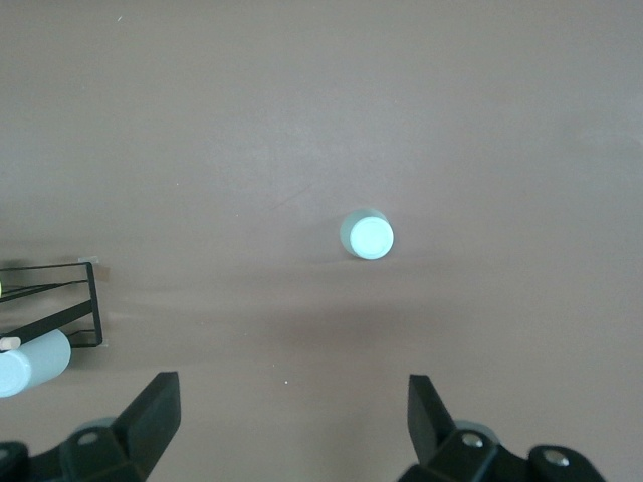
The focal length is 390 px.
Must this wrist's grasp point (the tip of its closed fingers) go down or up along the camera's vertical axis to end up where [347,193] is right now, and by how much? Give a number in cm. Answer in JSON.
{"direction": "up", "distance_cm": 13.3}

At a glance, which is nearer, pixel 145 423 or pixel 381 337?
pixel 145 423

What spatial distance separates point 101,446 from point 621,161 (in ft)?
2.326

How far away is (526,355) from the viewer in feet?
1.983

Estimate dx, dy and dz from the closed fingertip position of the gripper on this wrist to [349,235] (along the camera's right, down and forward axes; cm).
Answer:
(4.3, -6.9, 34.3)

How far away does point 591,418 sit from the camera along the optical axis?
0.614 metres

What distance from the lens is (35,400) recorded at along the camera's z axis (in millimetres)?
612

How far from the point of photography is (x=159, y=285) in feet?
1.944

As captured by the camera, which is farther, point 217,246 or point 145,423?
point 217,246

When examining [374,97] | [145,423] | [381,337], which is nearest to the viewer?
[145,423]

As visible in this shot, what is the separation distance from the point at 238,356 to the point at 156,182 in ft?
0.964

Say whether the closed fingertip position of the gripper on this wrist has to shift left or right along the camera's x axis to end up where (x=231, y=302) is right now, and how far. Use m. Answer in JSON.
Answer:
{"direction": "left", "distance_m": 0.131}

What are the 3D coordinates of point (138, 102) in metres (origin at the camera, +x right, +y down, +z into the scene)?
(-0.271, -0.204, 0.563)

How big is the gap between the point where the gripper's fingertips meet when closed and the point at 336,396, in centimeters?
48.4

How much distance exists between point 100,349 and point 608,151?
2.719 ft

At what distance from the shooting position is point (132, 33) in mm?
552

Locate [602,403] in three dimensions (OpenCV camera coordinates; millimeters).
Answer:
(442, 255, 612)

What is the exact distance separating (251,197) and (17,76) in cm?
37.9

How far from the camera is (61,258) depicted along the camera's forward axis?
588mm

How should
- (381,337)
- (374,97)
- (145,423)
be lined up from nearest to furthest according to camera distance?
(145,423) → (374,97) → (381,337)

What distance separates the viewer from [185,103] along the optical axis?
0.564 metres

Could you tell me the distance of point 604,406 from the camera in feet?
2.008

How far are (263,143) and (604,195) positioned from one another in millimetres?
515

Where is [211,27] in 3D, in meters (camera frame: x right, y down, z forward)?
(-0.161, -0.308, 0.552)

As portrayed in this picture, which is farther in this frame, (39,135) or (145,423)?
(39,135)

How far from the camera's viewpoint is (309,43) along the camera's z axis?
0.555m

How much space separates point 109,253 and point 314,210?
32.0 cm
